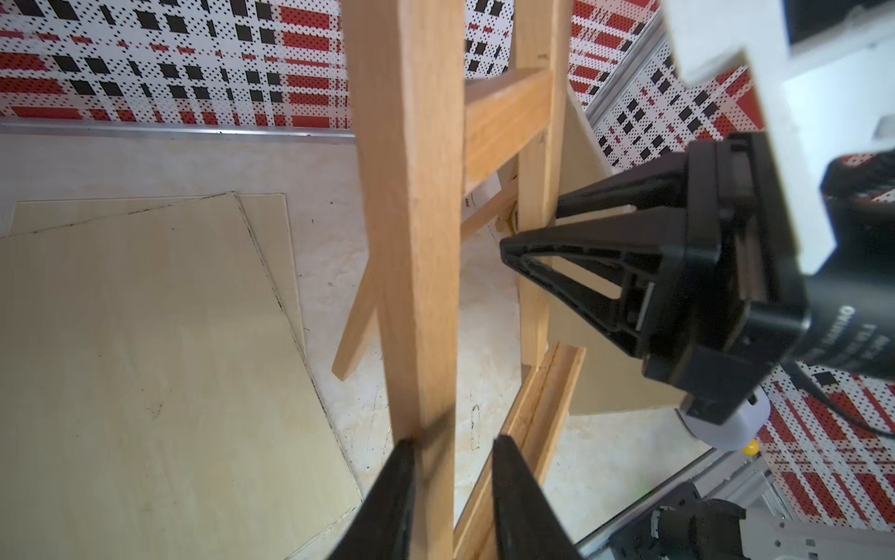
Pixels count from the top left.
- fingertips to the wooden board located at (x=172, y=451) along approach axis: 159 mm.
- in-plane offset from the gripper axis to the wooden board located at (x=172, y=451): Left: 301 mm, then down: 221 mm.
